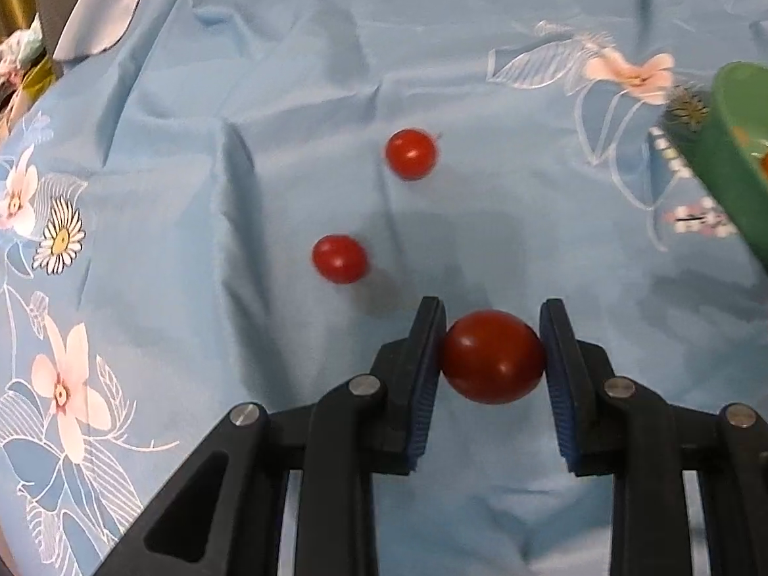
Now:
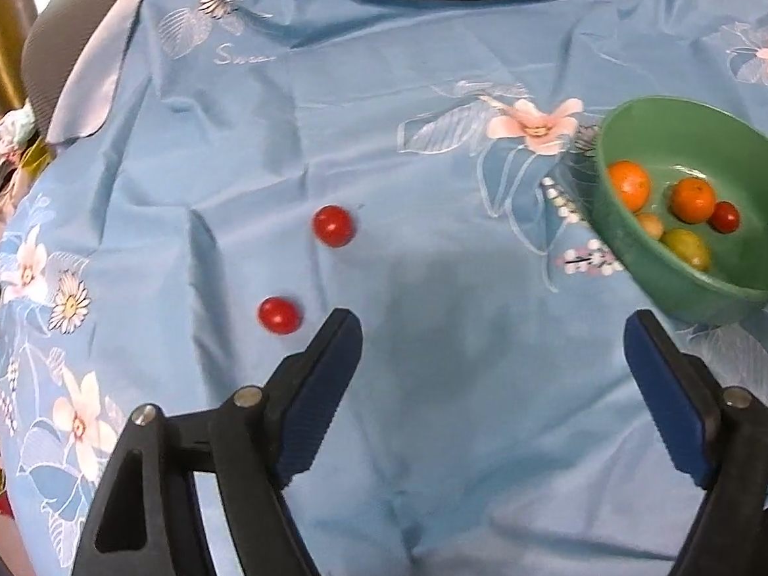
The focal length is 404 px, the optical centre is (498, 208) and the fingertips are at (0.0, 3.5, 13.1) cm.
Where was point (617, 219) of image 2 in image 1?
[738, 179]
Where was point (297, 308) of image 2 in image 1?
[364, 251]
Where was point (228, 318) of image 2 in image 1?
[267, 260]
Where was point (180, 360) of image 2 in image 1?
[202, 313]
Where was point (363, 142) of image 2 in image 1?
[445, 64]
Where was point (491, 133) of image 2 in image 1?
[590, 73]
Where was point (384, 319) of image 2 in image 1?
[474, 270]
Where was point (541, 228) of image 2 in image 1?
[645, 181]
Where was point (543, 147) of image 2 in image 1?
[645, 96]
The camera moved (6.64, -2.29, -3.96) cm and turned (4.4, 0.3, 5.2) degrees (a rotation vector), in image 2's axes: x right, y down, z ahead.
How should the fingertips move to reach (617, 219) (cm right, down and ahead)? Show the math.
In image 1: (738, 179)
Lens distortion: too large to triangulate
Depth by eye ≈ 25.0 cm
Right of the camera ≈ 7.6 cm
Down from the camera ≈ 0.7 cm
Offset = (right, down, depth) − fingertips = (7.6, 0.7, 25.0) − (0.0, 3.5, 13.1) = (7.6, -2.8, 11.9) cm
Between the fingers? no
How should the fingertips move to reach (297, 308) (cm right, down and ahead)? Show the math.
In image 1: (364, 251)
Lens distortion: too large to triangulate
Depth by eye ≈ 25.0 cm
Right of the camera ≈ -13.9 cm
Down from the camera ≈ 6.9 cm
Offset = (right, down, depth) − fingertips = (-13.9, 6.9, 25.0) − (0.0, 3.5, 13.1) = (-13.9, 3.4, 11.9) cm
Between the fingers? no
